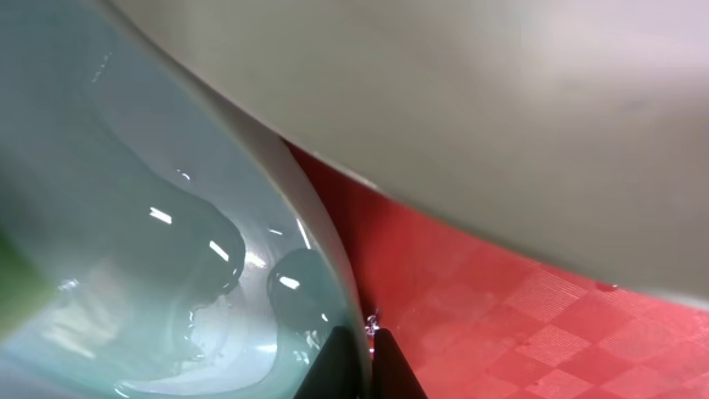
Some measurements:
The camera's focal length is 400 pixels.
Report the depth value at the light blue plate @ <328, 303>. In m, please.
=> 0.095 metres.
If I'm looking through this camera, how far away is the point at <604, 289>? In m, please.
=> 0.079 metres.
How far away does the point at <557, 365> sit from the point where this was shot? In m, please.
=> 0.097 metres.
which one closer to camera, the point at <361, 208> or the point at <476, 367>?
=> The point at <361, 208>.
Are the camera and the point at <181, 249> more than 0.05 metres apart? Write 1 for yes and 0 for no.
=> 1
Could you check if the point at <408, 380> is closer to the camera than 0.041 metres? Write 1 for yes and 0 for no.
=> 0
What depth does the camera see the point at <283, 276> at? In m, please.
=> 0.096 metres.
